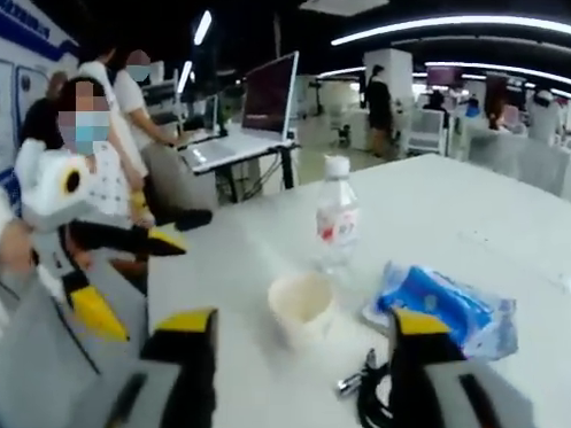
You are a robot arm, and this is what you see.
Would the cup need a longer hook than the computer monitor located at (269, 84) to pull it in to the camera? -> no
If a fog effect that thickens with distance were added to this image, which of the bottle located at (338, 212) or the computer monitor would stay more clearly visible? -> the bottle
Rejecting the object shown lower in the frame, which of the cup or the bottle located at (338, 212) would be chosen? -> the bottle
